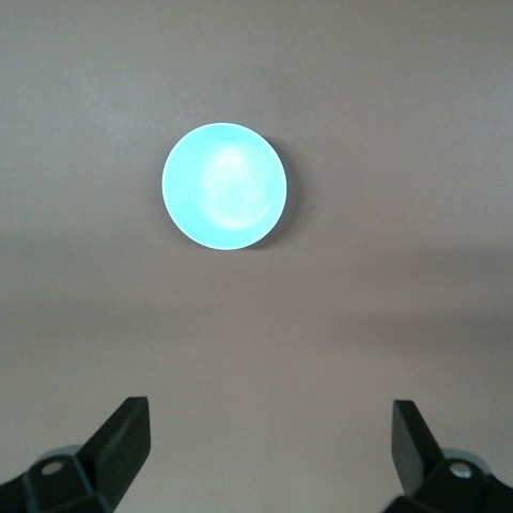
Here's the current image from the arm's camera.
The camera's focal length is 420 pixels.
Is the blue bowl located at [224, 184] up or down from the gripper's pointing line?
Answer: Up.
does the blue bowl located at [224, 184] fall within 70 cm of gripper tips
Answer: Yes.
